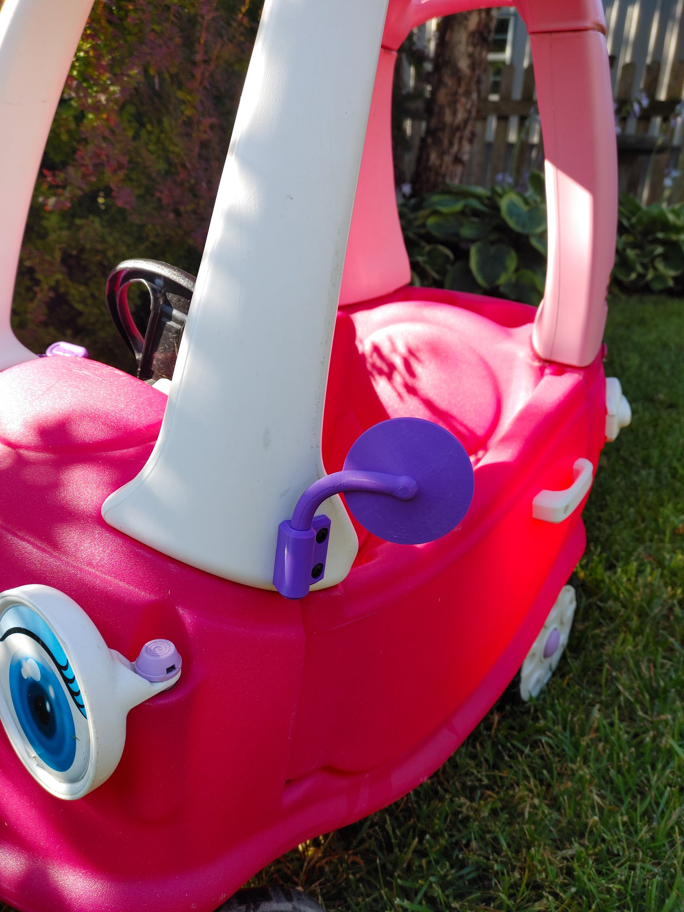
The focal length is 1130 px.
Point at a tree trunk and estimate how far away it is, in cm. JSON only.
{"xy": [453, 97], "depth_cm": 335.3}
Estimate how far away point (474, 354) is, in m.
1.630
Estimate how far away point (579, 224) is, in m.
1.479
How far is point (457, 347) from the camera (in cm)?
165.0
